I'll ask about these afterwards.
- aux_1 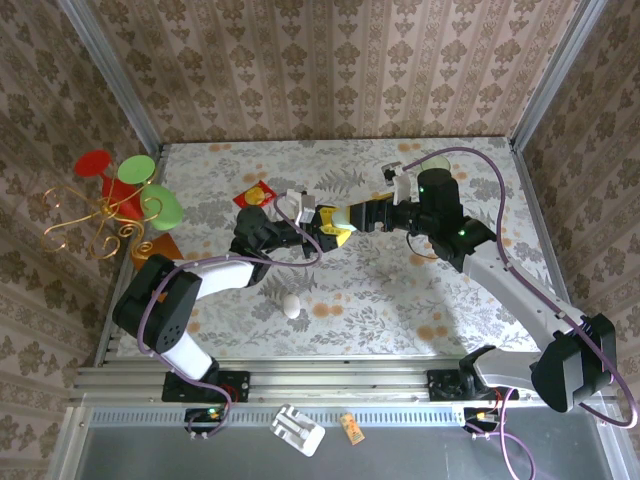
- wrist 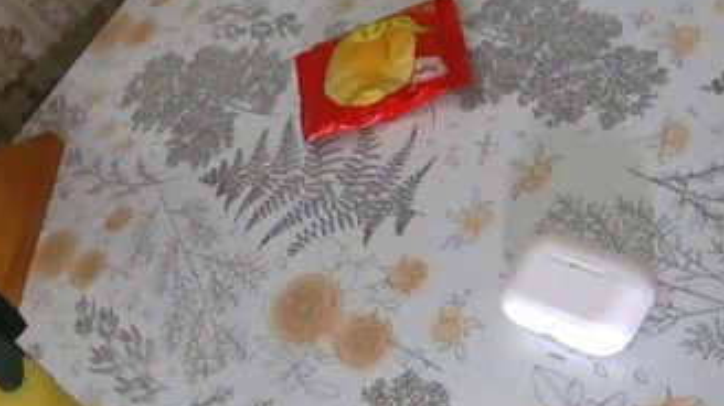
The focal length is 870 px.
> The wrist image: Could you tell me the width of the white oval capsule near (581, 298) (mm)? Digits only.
56
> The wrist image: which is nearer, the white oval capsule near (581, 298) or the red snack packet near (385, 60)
white oval capsule
